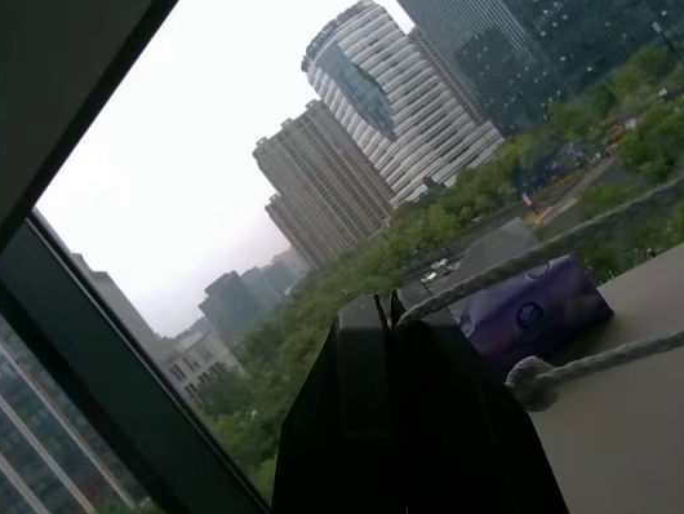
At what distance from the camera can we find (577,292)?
1.756 ft

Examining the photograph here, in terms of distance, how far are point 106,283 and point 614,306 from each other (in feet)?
3.392

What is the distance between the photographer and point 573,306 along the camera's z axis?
533 millimetres

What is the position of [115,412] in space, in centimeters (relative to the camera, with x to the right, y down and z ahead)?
(-54.8, 37.8, 120.8)

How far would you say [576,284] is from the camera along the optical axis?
536mm

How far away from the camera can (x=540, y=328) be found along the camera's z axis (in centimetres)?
53.5

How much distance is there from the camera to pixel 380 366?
72 mm

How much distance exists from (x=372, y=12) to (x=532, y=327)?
565 mm

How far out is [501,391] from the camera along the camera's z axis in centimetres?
6.9

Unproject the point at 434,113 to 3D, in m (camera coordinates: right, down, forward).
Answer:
(0.154, -0.240, 0.854)

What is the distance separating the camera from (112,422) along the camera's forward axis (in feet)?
3.944

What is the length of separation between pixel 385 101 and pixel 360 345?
845 mm

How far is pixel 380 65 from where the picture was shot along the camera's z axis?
85.6 cm

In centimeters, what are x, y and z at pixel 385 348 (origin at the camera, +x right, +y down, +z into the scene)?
(0.6, 1.4, 7.5)

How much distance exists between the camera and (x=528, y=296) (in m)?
0.540
